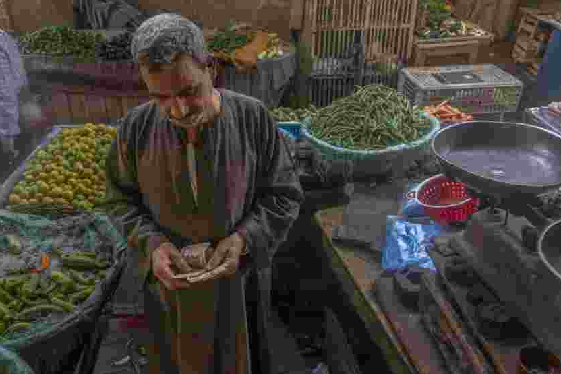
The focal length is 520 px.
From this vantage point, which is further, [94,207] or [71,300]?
[94,207]

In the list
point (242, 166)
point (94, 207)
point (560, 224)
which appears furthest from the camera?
point (94, 207)

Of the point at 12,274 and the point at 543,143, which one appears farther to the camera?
the point at 12,274

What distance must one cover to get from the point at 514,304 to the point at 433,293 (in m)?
0.42

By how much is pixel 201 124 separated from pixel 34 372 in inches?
68.2

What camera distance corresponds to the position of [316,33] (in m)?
7.43

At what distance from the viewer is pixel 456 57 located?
7.66 meters

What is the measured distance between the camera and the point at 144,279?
7.95 feet

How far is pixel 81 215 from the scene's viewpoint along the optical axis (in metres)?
3.84

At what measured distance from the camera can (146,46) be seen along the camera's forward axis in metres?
1.83

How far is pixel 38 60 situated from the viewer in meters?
6.77

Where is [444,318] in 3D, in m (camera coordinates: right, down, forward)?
(0.75, 0.60, 2.43)

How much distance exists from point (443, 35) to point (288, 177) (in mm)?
5917

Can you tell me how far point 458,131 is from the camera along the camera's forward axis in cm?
261

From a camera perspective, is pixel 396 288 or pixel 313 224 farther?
pixel 313 224

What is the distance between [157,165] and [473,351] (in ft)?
5.08

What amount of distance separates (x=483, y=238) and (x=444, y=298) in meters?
0.34

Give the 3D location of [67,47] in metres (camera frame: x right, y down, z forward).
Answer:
(-2.89, -1.90, 6.87)

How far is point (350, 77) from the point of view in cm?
728

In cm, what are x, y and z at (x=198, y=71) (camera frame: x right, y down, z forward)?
(-32, -44, 198)

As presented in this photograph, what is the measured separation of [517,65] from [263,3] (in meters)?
4.14

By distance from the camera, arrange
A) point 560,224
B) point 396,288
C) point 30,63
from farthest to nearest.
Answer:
point 30,63 → point 396,288 → point 560,224

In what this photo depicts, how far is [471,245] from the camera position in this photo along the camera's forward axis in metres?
2.40
